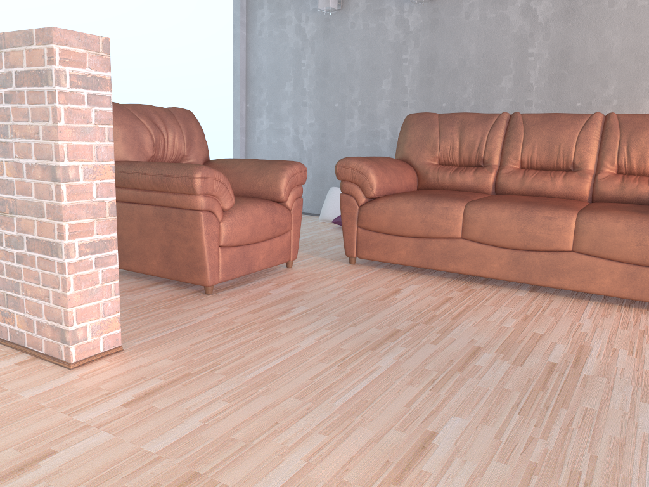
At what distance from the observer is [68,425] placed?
1480 mm

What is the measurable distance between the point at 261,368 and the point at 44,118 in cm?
104

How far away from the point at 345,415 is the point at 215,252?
4.33 feet

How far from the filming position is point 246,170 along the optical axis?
3.26 m

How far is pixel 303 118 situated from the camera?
216 inches

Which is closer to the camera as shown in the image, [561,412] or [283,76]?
[561,412]

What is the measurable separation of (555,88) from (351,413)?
3607mm

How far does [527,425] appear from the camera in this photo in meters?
1.55

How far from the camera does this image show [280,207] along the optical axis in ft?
10.2

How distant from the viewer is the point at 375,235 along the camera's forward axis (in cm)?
333

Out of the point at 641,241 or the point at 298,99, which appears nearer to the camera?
the point at 641,241

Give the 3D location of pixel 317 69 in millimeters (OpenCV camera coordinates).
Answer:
(-63, -1652, 5336)

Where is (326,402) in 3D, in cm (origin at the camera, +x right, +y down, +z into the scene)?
(1, 47, 165)

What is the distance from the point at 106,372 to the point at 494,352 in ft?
4.46

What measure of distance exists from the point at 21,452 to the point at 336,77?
4.49 metres

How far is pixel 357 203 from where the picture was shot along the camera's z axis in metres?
3.37

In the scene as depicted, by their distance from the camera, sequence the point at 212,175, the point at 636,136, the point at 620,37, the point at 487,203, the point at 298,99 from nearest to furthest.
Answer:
the point at 212,175, the point at 487,203, the point at 636,136, the point at 620,37, the point at 298,99

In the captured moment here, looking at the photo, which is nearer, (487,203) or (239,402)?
(239,402)

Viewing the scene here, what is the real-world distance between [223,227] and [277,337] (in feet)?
2.44

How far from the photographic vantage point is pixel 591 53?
13.6 feet

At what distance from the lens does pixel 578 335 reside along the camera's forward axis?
230 cm

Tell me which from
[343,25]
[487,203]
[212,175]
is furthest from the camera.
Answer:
[343,25]

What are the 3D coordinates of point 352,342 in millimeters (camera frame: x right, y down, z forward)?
(105, 378, 2140)
